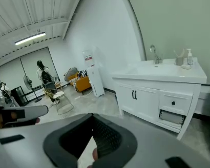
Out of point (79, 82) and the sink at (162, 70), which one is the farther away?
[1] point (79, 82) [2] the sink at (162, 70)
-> 1
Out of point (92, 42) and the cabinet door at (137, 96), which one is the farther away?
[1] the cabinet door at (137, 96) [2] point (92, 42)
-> 2
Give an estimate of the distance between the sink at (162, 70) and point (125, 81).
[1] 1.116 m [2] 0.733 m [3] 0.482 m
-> 3
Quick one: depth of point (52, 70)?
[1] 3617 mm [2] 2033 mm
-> 1
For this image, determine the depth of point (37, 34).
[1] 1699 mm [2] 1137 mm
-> 1
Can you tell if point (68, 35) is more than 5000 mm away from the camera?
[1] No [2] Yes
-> 1
